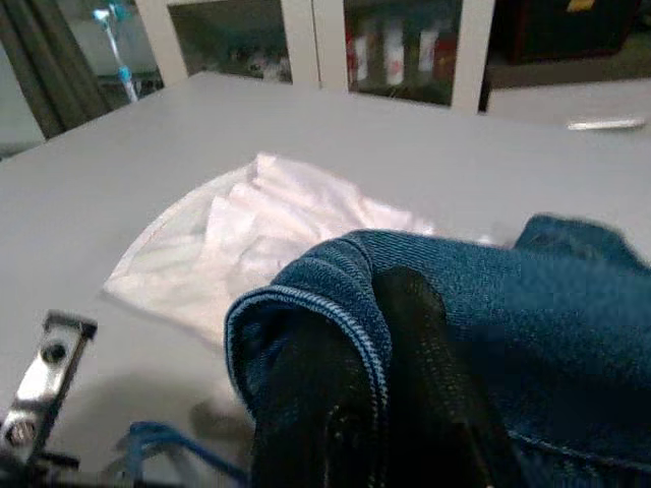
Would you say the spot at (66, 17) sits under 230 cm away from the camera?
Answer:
yes
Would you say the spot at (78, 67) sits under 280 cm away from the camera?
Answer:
yes
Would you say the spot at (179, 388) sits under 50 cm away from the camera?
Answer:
yes
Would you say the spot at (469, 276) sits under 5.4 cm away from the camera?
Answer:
no
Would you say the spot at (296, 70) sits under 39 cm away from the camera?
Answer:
no
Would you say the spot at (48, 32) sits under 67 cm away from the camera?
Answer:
no
